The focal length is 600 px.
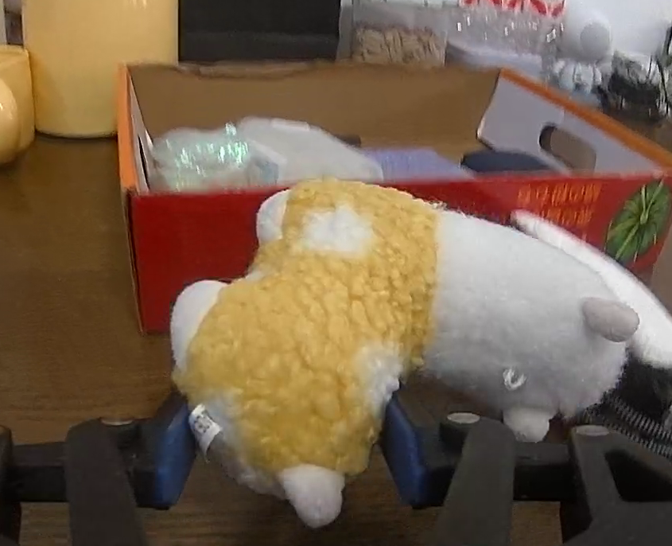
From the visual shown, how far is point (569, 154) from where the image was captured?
0.422 m

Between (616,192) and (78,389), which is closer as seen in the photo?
(78,389)

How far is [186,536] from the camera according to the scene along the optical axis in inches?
6.88

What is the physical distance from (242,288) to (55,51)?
0.382 m

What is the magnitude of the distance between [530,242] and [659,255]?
27.5 centimetres

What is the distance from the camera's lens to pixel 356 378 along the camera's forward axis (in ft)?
0.422

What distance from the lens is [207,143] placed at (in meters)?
0.315

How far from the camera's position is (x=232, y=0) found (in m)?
0.551

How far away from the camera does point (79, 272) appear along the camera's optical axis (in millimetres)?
292

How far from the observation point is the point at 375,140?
49.2cm

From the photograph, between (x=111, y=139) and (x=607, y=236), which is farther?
(x=111, y=139)

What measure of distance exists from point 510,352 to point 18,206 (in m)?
0.324

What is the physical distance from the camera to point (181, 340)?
0.134 m

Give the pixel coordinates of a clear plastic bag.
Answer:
(210, 154)

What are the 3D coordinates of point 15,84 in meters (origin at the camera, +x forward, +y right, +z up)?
(0.388, -0.242, 0.142)

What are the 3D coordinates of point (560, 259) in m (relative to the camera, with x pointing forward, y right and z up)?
(0.159, 0.063, 0.003)

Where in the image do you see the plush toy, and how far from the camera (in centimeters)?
(377, 329), 13.9 centimeters

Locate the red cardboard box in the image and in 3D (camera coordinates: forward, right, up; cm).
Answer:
[217,237], at (23.6, -4.8, 1.4)

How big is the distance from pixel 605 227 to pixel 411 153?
0.183m

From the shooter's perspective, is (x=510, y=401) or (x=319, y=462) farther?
(x=510, y=401)
